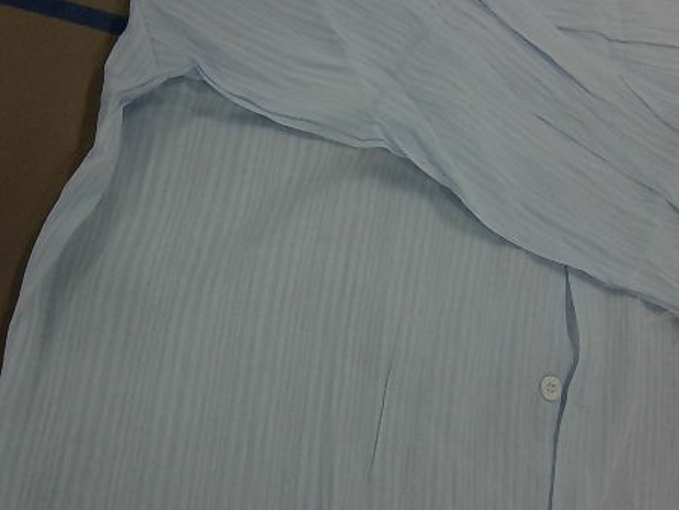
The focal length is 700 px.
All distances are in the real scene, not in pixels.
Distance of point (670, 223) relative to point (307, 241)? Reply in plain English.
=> The vector from point (307, 241) to point (670, 223) has a length of 22 cm.
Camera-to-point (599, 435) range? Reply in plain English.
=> The range from the camera to point (599, 435) is 37 cm.
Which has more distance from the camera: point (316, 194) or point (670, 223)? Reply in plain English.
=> Ranking point (670, 223) and point (316, 194) by depth, the farther comes out as point (670, 223).
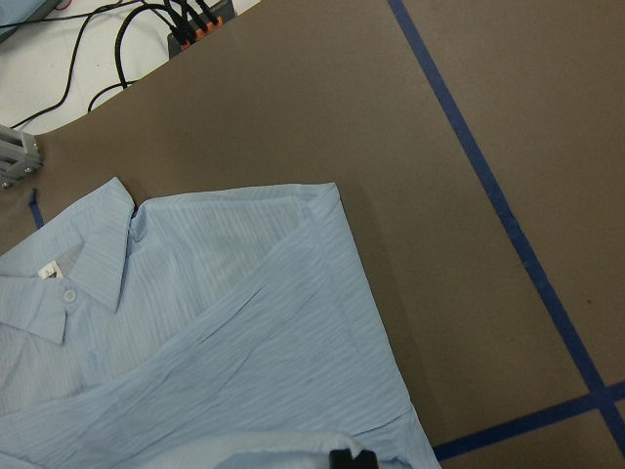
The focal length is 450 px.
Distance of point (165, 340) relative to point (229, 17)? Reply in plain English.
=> The vector from point (229, 17) to point (165, 340) has a length of 36 cm.
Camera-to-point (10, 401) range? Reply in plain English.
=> The range from the camera to point (10, 401) is 44 cm.
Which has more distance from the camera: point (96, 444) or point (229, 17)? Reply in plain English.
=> Ranking point (229, 17) and point (96, 444) by depth, the farther comes out as point (229, 17).
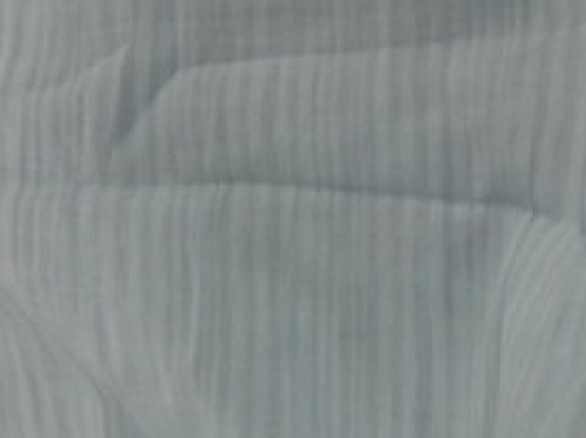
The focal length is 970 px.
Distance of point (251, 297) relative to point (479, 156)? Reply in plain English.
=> The vector from point (479, 156) to point (251, 297) has a length of 6 cm.
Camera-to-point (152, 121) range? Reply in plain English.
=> The range from the camera to point (152, 121) is 23 cm.
